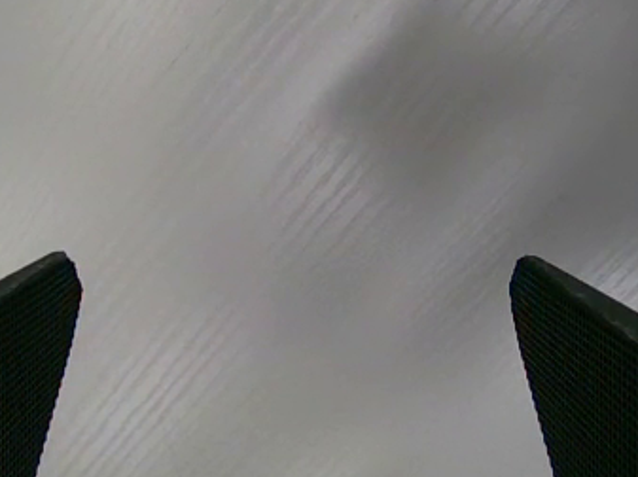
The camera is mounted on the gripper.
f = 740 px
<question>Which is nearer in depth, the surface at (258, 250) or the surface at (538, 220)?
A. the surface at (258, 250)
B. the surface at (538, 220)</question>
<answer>B.</answer>
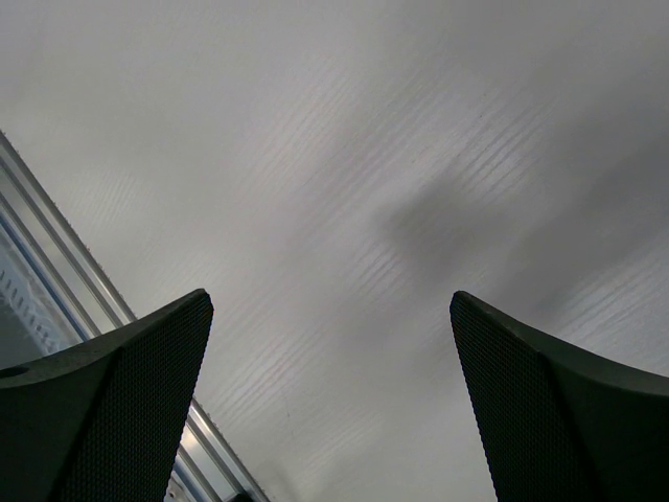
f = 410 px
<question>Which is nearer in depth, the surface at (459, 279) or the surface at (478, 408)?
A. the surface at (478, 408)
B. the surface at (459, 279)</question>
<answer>A.</answer>
